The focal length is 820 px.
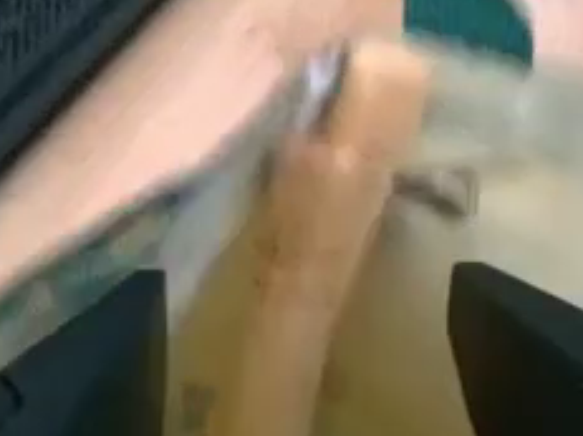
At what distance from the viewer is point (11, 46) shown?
2.197 ft

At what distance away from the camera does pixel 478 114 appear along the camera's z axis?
0.16 m

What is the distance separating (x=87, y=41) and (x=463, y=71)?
19.2 centimetres

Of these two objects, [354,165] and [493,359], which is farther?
[354,165]

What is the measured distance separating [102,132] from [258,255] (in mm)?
179

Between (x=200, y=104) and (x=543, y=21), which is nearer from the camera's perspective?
(x=200, y=104)

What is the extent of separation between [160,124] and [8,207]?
0.07 metres

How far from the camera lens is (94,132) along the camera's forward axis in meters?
0.30

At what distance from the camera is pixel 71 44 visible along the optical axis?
0.30 metres

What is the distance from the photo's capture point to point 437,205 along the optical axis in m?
0.17

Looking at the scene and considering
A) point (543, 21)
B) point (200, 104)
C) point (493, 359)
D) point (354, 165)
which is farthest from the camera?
point (543, 21)

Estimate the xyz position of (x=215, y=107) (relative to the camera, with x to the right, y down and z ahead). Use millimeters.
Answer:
(-30, -44, 320)

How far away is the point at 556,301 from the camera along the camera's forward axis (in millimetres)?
95

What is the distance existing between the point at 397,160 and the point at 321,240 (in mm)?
20

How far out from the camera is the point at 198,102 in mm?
319

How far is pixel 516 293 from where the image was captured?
97mm

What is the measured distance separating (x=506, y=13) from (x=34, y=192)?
180 millimetres

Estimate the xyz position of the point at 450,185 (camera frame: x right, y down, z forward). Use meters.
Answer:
(0.031, -0.007, 0.165)

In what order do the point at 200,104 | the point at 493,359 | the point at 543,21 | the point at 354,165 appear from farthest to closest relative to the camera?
the point at 543,21, the point at 200,104, the point at 354,165, the point at 493,359

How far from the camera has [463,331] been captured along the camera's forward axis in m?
0.11

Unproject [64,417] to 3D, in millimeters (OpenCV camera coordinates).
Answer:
(-19, 16, 66)

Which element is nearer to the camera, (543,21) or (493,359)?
(493,359)

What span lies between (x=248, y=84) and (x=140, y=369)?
0.25 meters
